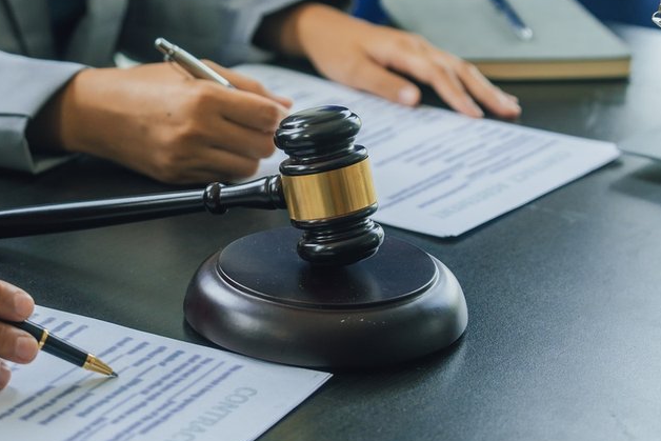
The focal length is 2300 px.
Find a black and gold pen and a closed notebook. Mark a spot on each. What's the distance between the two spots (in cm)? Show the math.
Black and gold pen: pixel (36, 331), depth ~ 94.0 cm
Closed notebook: pixel (499, 34), depth ~ 140.9 cm
Gap in the image plane ~ 27.1 cm
Depth gap = 140.9 - 94.0 = 46.9 cm
Straight-line distance = sqrt(gap in the image plane**2 + depth gap**2) = sqrt(27.1**2 + 46.9**2) = 54.2 cm
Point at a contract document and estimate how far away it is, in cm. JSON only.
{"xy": [441, 155], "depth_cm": 121.7}
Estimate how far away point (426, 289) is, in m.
0.971
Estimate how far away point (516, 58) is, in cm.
136.5
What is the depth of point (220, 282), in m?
0.986
